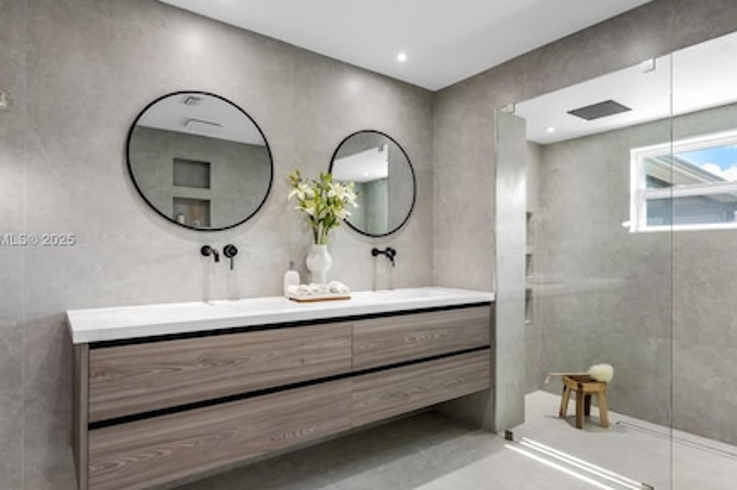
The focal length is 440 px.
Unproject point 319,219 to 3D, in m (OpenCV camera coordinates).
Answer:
(-0.30, -0.17, 2.83)

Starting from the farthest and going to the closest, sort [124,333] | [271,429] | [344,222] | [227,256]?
1. [344,222]
2. [227,256]
3. [271,429]
4. [124,333]

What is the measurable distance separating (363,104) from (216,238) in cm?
143

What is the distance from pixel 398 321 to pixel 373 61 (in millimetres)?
1832

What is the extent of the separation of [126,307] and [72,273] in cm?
28

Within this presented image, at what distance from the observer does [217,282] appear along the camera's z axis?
256cm

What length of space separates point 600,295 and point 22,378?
2941mm

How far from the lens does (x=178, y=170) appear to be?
2460mm

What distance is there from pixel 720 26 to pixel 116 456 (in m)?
3.23

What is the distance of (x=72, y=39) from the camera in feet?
7.16

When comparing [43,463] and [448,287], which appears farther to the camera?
[448,287]

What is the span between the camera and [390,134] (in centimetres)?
335

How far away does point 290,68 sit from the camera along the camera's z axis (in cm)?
283

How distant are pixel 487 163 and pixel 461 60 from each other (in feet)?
2.44

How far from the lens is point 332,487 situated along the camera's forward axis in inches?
93.5

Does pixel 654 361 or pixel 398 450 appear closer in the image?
pixel 654 361

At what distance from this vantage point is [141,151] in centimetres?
235

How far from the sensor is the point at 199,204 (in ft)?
8.25

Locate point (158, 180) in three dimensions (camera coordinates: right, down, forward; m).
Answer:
(-1.10, -0.34, 2.40)

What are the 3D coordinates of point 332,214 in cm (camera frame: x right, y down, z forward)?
(-21, -20, 281)

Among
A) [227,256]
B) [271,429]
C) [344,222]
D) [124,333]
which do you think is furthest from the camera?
[344,222]

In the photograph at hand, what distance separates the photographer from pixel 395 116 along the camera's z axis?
339 cm
